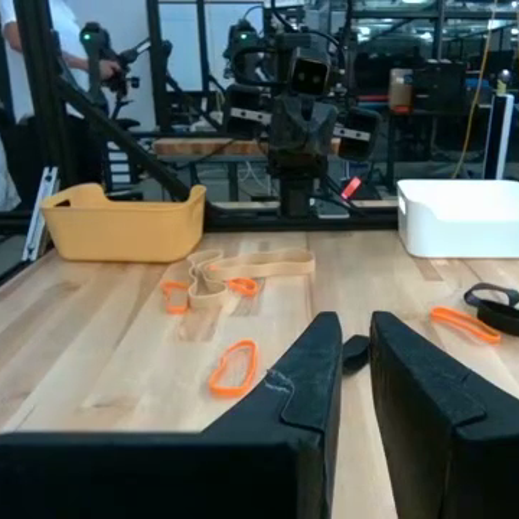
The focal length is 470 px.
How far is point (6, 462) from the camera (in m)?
0.03
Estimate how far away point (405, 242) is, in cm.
67.3
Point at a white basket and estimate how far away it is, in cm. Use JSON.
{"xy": [441, 231], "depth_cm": 62.8}
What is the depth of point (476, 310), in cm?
50.2
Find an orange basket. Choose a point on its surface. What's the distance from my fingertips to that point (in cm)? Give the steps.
Where the fingertips would meet: pixel (363, 338), depth ~ 10.9 cm
Orange basket: pixel (101, 229), depth ~ 60.6 cm
Ahead = object depth - fingertip depth = 60.6 - 10.9 = 49.7 cm
Right of the fingertips ~ -29.2 cm
Down from the fingertips ~ -5.6 cm
Straight-line distance = sqrt(ahead**2 + right**2 + down**2) = sqrt(49.7**2 + (-29.2)**2 + (-5.6)**2) = 57.9 cm
